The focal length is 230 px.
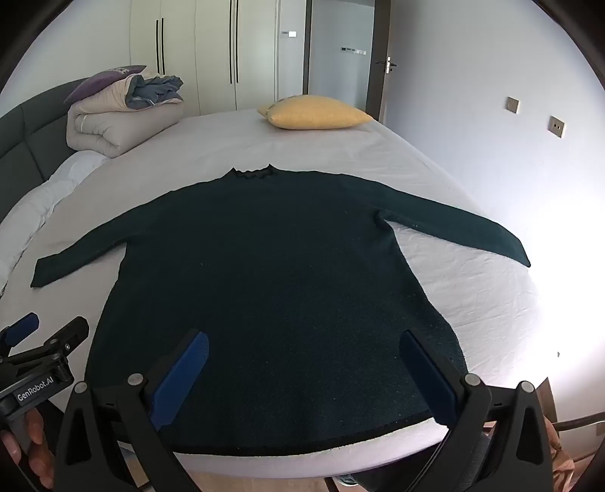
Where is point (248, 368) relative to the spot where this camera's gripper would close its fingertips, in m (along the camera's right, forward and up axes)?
(-0.054, 0.080, -0.069)

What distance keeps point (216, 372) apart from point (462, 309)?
31.0 centimetres

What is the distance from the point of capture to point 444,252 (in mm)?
325

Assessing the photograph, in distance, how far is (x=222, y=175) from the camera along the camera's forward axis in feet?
1.60

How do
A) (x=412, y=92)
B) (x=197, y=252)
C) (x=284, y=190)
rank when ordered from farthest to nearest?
1. (x=412, y=92)
2. (x=284, y=190)
3. (x=197, y=252)

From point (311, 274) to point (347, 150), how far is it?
0.47 m

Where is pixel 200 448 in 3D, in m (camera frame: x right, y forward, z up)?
(-0.093, 0.147, -0.171)

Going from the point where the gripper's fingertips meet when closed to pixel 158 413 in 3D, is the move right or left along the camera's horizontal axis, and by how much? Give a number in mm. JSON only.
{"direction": "left", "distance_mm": 52}

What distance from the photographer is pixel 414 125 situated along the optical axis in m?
1.52

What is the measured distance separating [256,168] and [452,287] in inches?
18.53

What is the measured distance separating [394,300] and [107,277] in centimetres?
43.0

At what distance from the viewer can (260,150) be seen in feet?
1.95

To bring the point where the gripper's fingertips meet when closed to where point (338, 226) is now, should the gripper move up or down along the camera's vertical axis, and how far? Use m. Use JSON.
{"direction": "up", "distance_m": 0.093}

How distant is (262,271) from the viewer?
11.63 inches

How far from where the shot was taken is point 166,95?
3.005ft

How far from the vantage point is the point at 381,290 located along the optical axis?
27.7cm

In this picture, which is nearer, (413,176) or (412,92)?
(413,176)

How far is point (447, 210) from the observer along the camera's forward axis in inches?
15.91

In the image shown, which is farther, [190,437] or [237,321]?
[237,321]

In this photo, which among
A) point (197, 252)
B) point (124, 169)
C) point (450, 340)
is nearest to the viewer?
point (450, 340)

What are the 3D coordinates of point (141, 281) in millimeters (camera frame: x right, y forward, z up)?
(-229, 276, -28)

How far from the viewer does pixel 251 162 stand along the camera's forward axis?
539mm

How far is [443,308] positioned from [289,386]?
211mm

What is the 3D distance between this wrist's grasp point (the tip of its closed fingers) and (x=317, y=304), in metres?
0.14

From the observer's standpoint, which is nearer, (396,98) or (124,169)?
(124,169)

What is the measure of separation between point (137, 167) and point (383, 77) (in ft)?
7.08

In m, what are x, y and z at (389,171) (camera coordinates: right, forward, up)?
(0.216, 0.515, 0.225)
